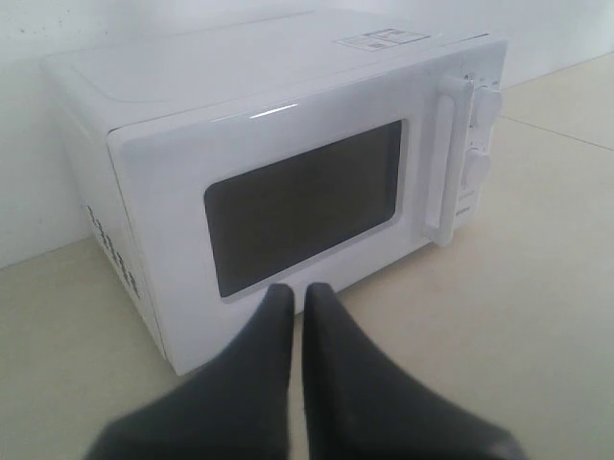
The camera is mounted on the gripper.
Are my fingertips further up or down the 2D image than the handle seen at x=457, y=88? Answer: The fingertips are further down in the 2D image.
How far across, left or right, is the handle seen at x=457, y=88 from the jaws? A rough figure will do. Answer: Just about 15 cm to the right.
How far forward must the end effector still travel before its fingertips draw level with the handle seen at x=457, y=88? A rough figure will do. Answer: Something like 38 cm.
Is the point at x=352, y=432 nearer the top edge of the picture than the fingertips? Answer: No.
